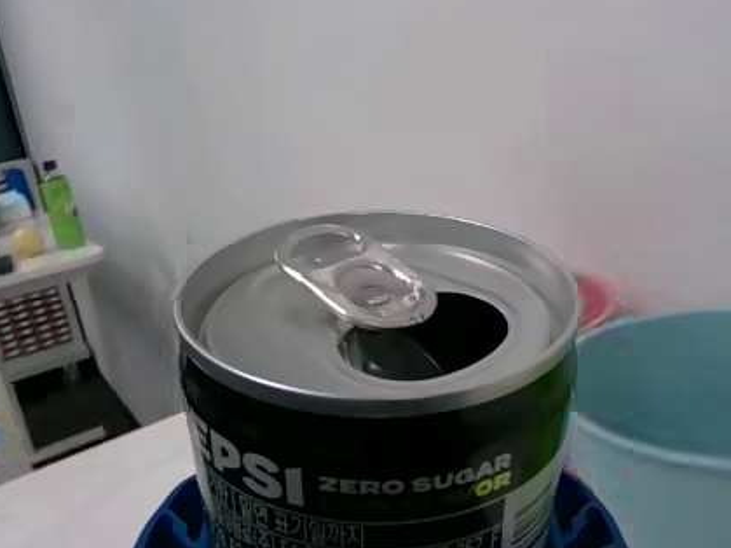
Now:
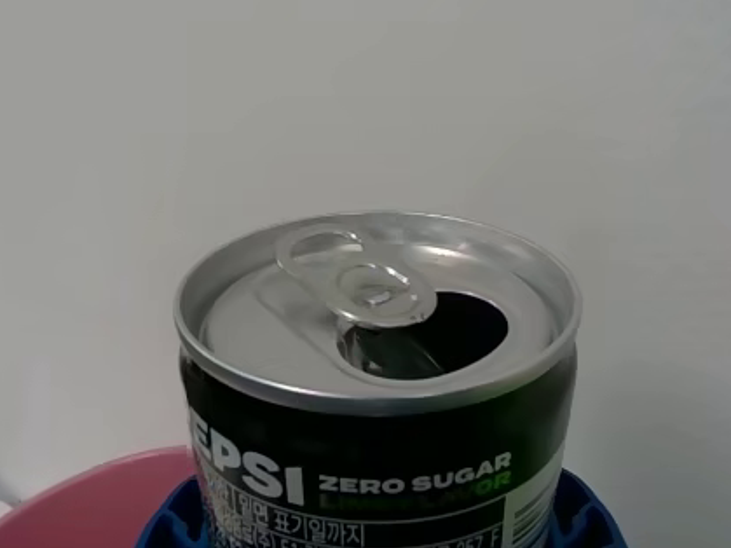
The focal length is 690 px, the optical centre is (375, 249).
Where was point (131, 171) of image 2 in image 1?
[520, 95]
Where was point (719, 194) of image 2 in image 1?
out of view
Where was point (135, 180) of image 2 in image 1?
[521, 100]
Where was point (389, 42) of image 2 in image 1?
[708, 10]
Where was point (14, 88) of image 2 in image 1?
[445, 48]
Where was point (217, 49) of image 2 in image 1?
[600, 19]
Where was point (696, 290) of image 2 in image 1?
out of view
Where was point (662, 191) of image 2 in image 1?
out of view
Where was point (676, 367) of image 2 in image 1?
out of view
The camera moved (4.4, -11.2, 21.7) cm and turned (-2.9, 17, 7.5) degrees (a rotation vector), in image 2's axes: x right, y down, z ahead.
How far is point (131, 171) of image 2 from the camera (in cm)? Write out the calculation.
Same point in image 1: (520, 95)
Lens distortion: small
With the camera's turn undone = (520, 95) rotated by (2.9, -17, -7.5) degrees = (290, 56)
Disparity in x = 290 − 131 = 159 px
Pixels from centre = 290 − 375 = -85 px
Depth = (focal length × move right − pixels from centre × move ahead) ÷ disparity = (690 × 4.4 − (-85) × 21.7) ÷ 159 = (3036 − (-1844.5)) ÷ 159 = 4880.5 ÷ 159 = 30.7 cm
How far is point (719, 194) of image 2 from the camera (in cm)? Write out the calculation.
Same point in image 1: out of view, so can't triangulate
Depth by eye ≈ 15.7 cm
